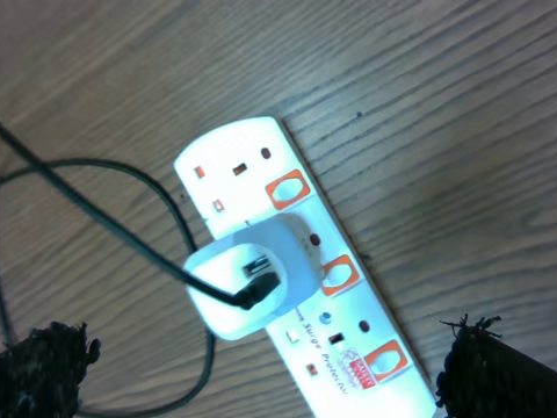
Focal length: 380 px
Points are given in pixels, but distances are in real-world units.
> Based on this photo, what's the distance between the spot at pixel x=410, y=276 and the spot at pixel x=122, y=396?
0.23 m
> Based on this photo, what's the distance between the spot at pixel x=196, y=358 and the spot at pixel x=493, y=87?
0.25 m
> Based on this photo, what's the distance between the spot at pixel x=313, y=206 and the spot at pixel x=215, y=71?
0.11 m
